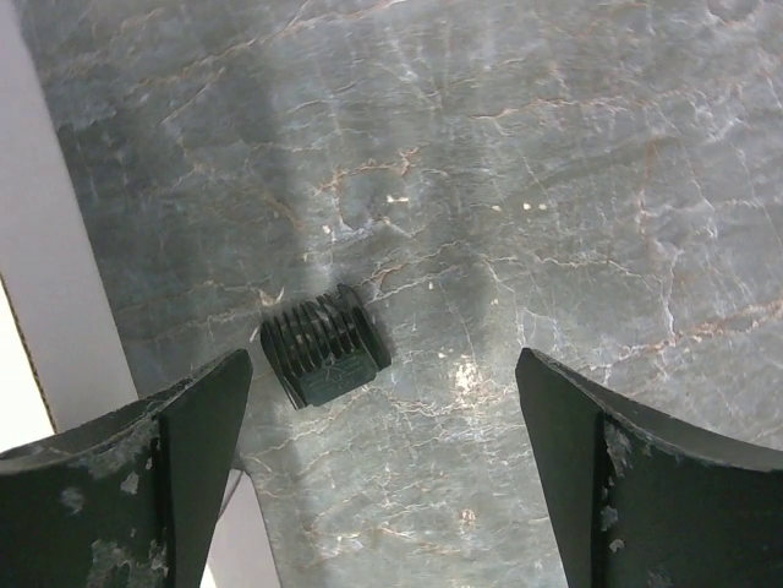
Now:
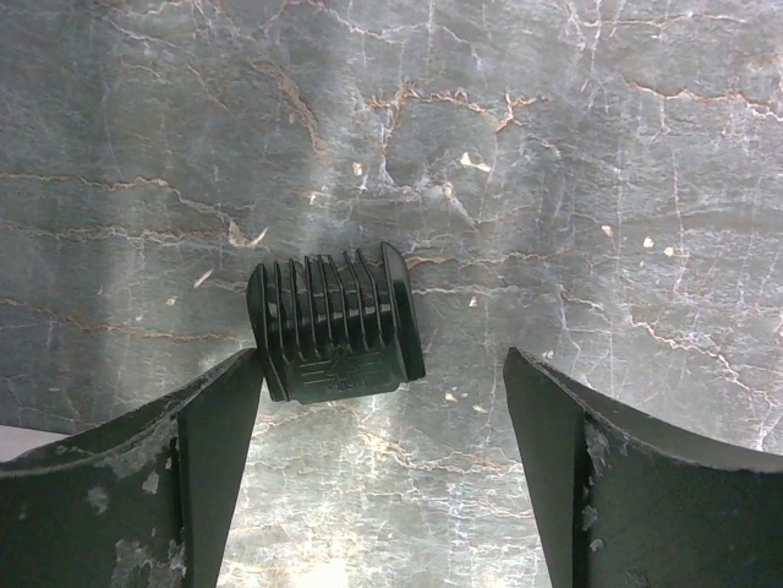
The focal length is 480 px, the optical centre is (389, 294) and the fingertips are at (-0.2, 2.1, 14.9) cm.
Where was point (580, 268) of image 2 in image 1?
[490, 238]
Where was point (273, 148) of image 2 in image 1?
[271, 236]
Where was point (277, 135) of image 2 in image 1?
[270, 227]
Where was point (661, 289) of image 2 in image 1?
[549, 232]
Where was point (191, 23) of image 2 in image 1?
[200, 183]
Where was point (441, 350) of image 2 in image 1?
[423, 325]
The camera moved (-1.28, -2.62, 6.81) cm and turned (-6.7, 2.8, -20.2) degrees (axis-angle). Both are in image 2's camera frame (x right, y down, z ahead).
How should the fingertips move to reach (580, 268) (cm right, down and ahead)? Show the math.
In image 1: (490, 238)
Lens distortion: small
With the camera's turn undone = (490, 238) rotated by (6.7, -2.8, 20.2) degrees = (491, 217)
Parallax in x = 491 - 580 = -89 px
Pixels from centre = 491 - 389 = 102 px
Depth = (focal length * move right - pixels from centre * move ahead) / parallax = (480 * (-1.28) - 102 * 6.81) / (-89) = (-614.4 - 694.62) / (-89) = -1309.02 / (-89) = 14.7 cm
Right of the camera = (x - centre x) * depth / focal length = (580 - 389) * 14.7 / 480 = 5.8 cm
Down from the camera = (y - centre y) * depth / focal length = (268 - 294) * 14.7 / 480 = -0.8 cm
Offset = (right, down, depth) - fingertips = (5.8, -0.8, 14.7) - (-0.2, 2.1, 14.9) = (6.0, -2.9, -0.2) cm
Between the fingers? no
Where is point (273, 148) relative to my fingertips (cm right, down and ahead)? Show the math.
In image 1: (271, 236)
Lens distortion: small
With the camera's turn undone = (271, 236) rotated by (6.7, -2.8, 20.2) degrees = (281, 135)
Parallax in y = 135 - 148 = -13 px
Pixels from centre = 135 - 294 = -159 px
Depth = (focal length * move down - pixels from centre * move ahead) / parallax = (480 * (-2.62) - (-159) * 6.81) / (-13) = (-1257.6 - (-1082.79)) / (-13) = -174.81 / (-13) = 13.4 cm
Right of the camera = (x - centre x) * depth / focal length = (273 - 389) * 13.4 / 480 = -3.2 cm
Down from the camera = (y - centre y) * depth / focal length = (148 - 294) * 13.4 / 480 = -4.1 cm
Offset = (right, down, depth) - fingertips = (-3.2, -4.1, 13.4) - (-0.2, 2.1, 14.9) = (-3.0, -6.2, -1.5) cm
Between the fingers? no
